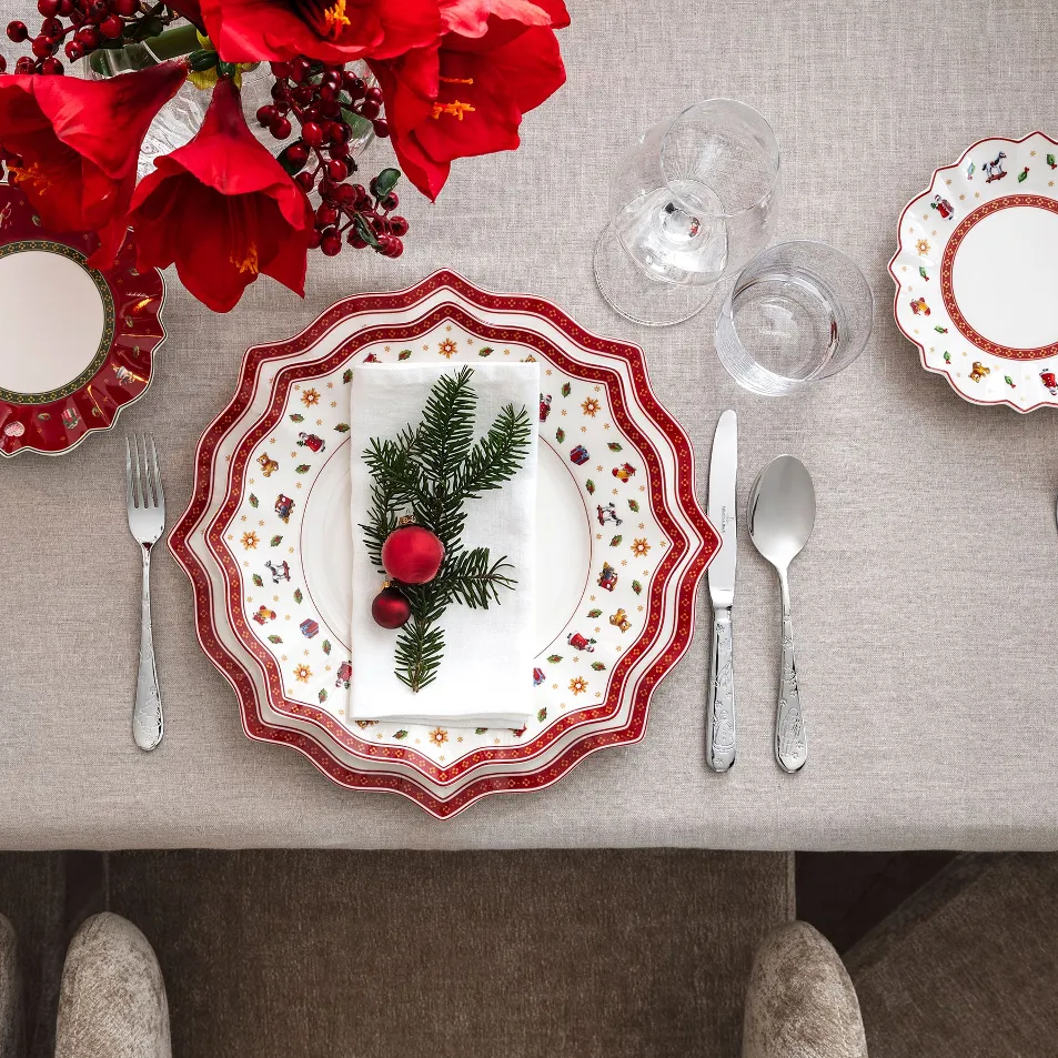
Let me know the length of the folded napkin at (491, 523).
A: 0.110 m
B: 0.225 m
C: 0.054 m
D: 0.458 m
B
Let me know the length of the silver knife at (722, 590).
A: 0.124 m
B: 0.226 m
B
Let me know the length of the pine sprig at (440, 505).
A: 0.107 m
B: 0.057 m
C: 0.201 m
D: 0.031 m
C
How wide does the hand have to open to take the pine sprig at (440, 505)?
A: 0.025 m
B: 0.091 m
C: 0.048 m
B
will need to grip the folded napkin at (491, 523), how wide is it
A: 0.075 m
B: 0.111 m
B
